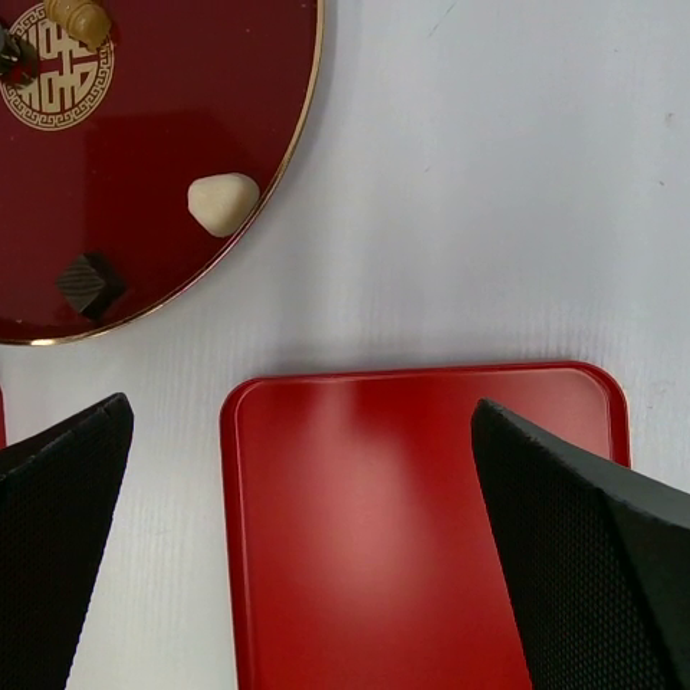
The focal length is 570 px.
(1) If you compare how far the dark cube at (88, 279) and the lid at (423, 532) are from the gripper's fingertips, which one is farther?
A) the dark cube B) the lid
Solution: A)
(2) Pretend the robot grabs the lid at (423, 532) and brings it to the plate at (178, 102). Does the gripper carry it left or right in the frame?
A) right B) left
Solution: B)
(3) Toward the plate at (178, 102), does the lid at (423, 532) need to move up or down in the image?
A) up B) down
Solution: A)
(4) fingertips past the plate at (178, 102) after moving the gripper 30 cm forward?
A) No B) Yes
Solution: B)
